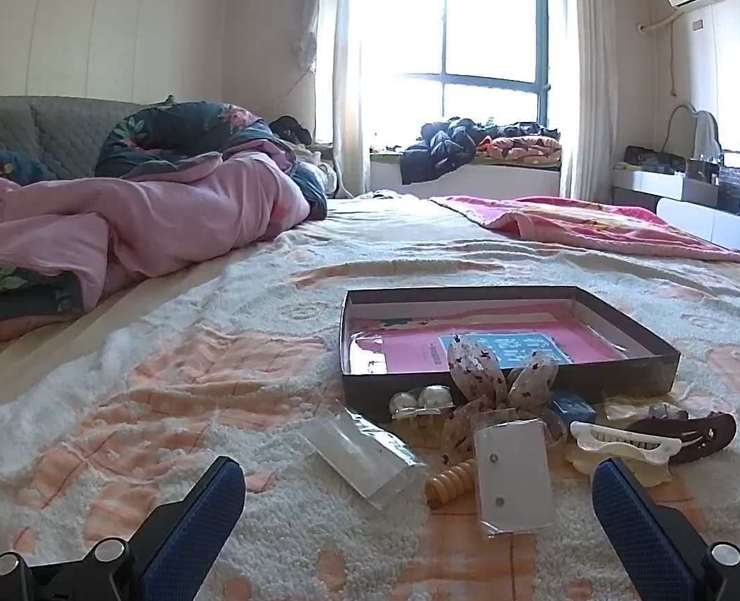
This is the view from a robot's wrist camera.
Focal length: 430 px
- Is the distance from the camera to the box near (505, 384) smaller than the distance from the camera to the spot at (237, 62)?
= Yes.
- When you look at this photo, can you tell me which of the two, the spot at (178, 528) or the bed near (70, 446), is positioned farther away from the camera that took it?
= bed near (70, 446)
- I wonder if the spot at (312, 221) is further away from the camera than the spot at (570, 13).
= No.
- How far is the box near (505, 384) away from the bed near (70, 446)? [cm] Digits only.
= 33
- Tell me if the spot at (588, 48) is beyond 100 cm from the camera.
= Yes.
